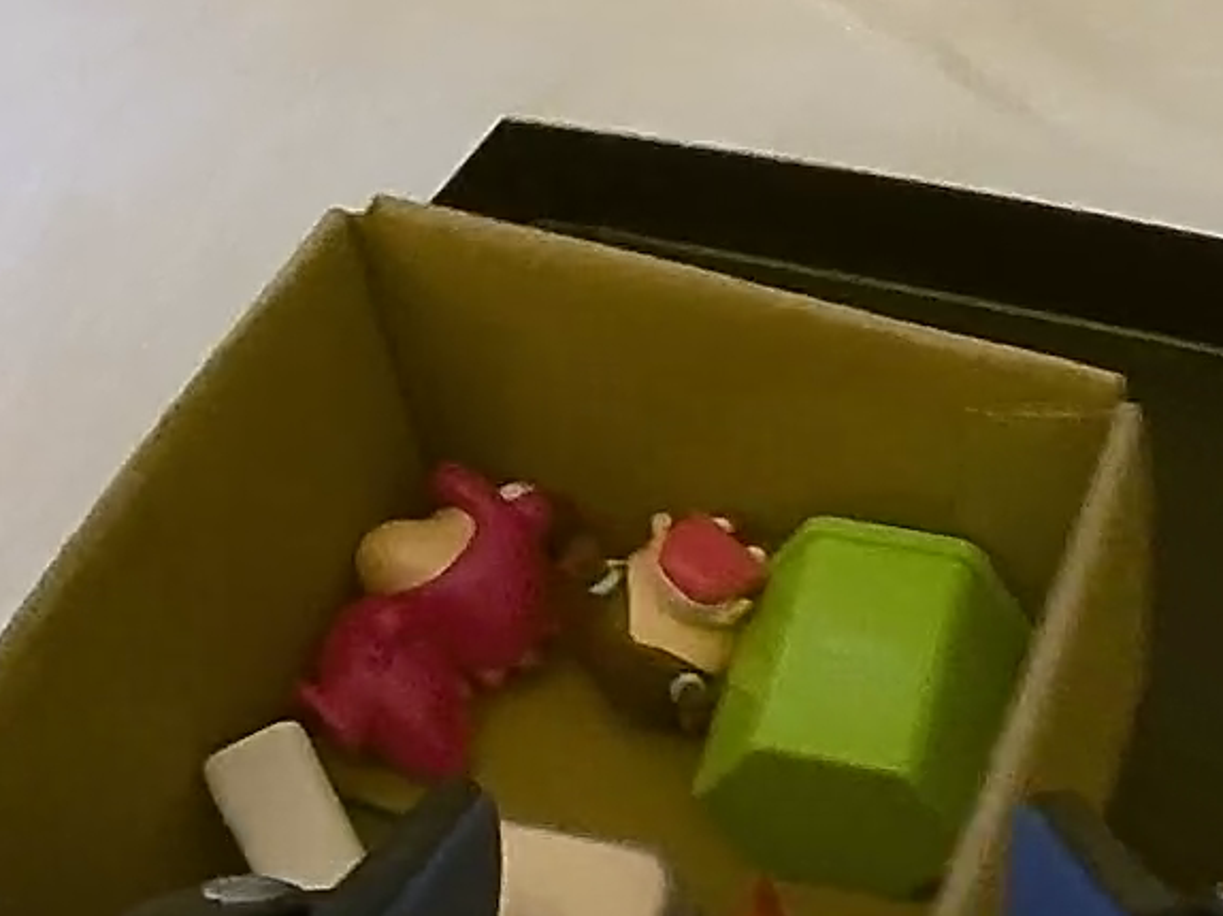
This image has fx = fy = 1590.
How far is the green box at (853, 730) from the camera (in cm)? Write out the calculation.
Real size ≈ 6.6 cm
Edge pixels: (802, 880), (922, 534)
Size in pixels = √((922 - 802)² + (880 - 534)²) = 366 px
Depth = focal length · real size / size in pixels = 1590 · 6.6 / 366 = 28.7 cm
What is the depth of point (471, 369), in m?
0.305
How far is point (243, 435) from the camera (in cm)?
27.1
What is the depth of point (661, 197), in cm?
40.8
